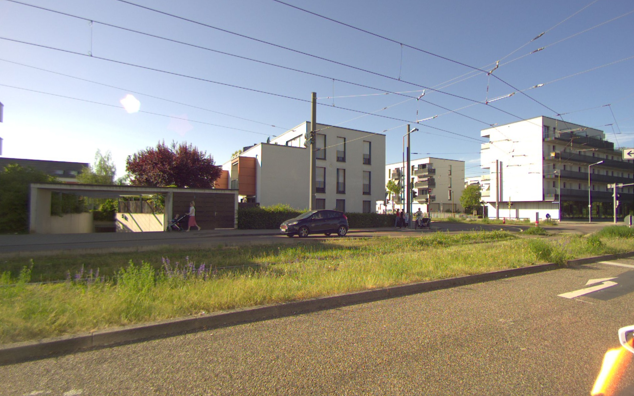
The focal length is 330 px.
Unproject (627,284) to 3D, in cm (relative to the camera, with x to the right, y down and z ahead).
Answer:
(596, 160, 621)

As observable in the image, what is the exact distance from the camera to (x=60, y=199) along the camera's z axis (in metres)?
21.5

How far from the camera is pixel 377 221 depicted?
93.0ft

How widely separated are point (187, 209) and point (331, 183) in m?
13.9

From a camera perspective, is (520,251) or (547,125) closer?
(520,251)

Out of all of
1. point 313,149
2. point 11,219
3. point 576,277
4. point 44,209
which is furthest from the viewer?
point 313,149

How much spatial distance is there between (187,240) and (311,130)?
1365cm

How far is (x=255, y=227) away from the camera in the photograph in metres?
21.7

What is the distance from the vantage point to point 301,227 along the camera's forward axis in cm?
1685

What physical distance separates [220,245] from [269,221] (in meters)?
11.0

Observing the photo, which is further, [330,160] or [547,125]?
[547,125]

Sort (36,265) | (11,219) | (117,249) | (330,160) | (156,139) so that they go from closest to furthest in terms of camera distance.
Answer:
(36,265)
(117,249)
(11,219)
(156,139)
(330,160)

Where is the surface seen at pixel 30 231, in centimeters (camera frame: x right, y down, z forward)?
(-1429, 159, 1633)

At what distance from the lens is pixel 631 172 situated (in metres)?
69.0

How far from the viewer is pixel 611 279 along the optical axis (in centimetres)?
661

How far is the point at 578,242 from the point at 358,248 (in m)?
8.24

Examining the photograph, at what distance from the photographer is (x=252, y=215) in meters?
22.5

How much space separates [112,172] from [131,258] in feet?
166

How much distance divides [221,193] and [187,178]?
259 inches

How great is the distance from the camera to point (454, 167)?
79.1 meters

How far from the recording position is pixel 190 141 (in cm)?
2866

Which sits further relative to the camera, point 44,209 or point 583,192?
point 583,192

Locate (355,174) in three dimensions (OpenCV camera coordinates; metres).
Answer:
(3.78, -2.23, 32.07)
